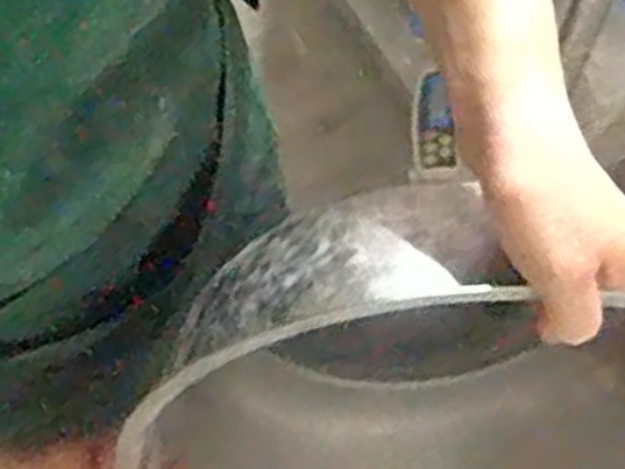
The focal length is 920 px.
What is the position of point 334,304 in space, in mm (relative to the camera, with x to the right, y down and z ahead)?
(9, 30, 393)

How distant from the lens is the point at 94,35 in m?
0.271

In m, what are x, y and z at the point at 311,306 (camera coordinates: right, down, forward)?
(-0.001, 0.032, 0.399)

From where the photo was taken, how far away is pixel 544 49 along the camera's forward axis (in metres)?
0.338

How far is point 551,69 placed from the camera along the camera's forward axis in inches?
13.36

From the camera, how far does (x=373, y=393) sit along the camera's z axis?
2.009ft

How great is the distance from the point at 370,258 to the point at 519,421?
250 mm

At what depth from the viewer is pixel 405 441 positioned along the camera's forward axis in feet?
2.028

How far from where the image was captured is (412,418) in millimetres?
614

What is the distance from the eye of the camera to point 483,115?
1.115 feet

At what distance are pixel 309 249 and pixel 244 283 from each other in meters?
0.038

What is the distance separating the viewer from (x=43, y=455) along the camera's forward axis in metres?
0.464

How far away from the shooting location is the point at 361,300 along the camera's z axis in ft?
1.278

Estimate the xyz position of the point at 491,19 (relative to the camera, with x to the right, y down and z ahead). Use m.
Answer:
(0.064, -0.077, 0.334)

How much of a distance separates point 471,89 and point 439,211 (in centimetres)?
8.6

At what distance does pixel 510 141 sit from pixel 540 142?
0.037 feet
